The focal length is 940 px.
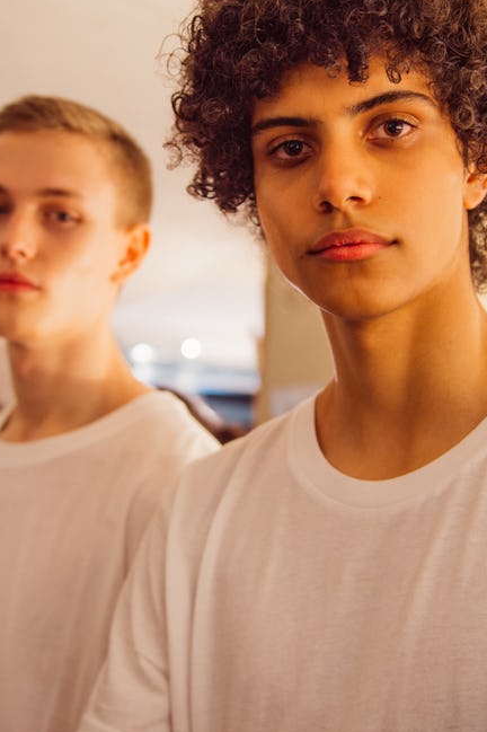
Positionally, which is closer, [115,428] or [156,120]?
[115,428]

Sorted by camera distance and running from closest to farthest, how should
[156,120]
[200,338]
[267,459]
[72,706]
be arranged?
1. [267,459]
2. [72,706]
3. [156,120]
4. [200,338]

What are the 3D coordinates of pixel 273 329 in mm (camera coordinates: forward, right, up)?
(4148, 130, 161)

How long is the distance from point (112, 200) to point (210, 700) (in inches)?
37.7

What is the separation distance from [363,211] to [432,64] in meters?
0.22

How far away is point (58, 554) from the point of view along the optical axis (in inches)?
61.0

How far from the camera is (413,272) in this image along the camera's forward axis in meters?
1.04

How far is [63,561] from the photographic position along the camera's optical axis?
5.05 ft

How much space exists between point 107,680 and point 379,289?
1.87ft

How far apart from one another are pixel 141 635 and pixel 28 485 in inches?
22.7

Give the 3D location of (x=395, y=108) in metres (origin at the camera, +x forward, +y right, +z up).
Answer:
(1.06, 0.17, 0.29)

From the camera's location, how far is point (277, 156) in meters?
1.12

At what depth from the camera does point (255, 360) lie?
15322 millimetres

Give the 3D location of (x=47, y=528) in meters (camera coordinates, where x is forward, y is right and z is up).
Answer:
(1.59, -0.33, -0.27)

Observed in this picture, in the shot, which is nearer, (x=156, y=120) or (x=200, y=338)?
(x=156, y=120)

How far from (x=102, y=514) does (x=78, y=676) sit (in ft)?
0.80

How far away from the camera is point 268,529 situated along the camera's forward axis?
113cm

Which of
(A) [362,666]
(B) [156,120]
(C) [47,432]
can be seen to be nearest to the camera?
(A) [362,666]

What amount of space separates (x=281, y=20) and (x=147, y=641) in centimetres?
76

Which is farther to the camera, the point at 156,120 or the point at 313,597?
the point at 156,120

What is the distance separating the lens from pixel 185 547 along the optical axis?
1.18 metres

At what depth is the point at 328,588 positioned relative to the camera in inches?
41.6

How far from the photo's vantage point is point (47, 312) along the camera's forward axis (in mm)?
1672
